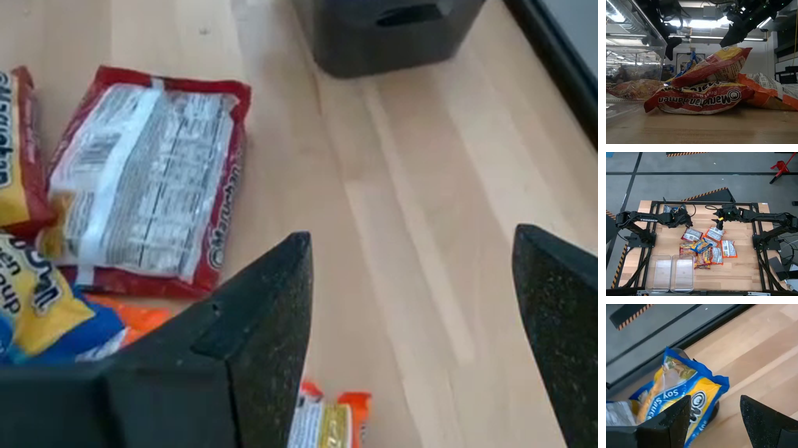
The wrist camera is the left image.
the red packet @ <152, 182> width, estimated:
0.11 meters.
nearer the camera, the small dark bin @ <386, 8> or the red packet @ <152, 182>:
The red packet.
